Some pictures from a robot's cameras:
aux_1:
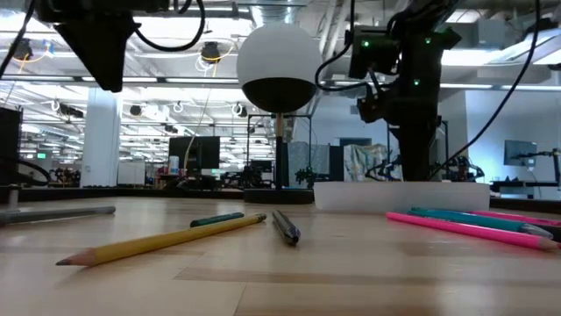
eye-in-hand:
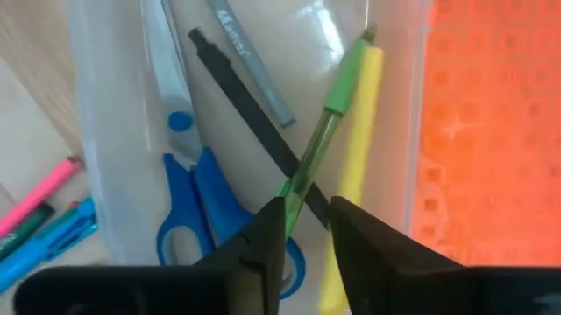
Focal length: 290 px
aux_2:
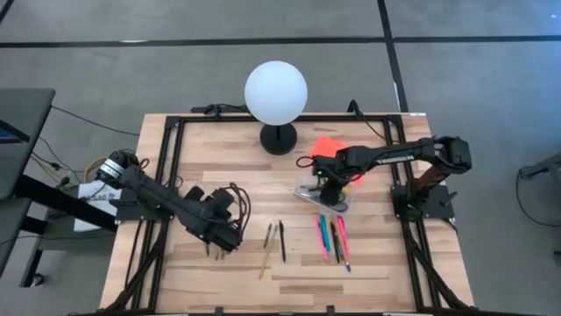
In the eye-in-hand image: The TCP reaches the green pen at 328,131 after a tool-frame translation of 1.1 centimeters to the right, 2.2 centimeters up and 3.1 centimeters forward.
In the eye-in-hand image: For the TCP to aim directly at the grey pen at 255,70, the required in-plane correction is 2.3 centimeters to the left and 4.8 centimeters up.
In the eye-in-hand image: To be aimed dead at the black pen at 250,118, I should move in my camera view up.
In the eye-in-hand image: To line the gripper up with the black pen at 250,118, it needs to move 2.6 centimeters to the left.
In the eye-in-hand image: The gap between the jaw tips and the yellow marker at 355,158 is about 3.5 centimeters.
